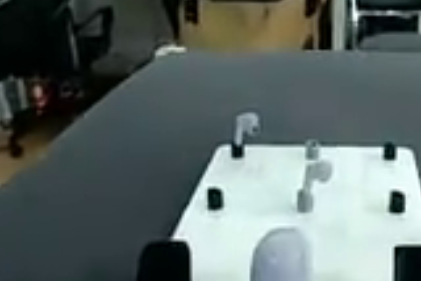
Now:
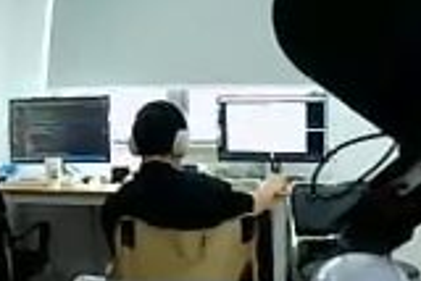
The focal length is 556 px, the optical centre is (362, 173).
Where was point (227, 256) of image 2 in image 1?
[290, 27]
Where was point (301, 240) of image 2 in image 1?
[361, 15]
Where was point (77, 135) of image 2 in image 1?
out of view
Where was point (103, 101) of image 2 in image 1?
out of view
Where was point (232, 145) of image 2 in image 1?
out of view
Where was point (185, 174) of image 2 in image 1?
out of view
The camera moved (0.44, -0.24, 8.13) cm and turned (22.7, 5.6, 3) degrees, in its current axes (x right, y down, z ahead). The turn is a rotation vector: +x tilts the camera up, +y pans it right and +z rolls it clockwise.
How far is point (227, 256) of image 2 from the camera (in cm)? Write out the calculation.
In image 1: (290, 27)
Lens distortion: too large to triangulate
Depth ~ 168.4 cm
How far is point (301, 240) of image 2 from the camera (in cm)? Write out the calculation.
In image 1: (361, 15)
Lens distortion: too large to triangulate
Depth ~ 169.2 cm
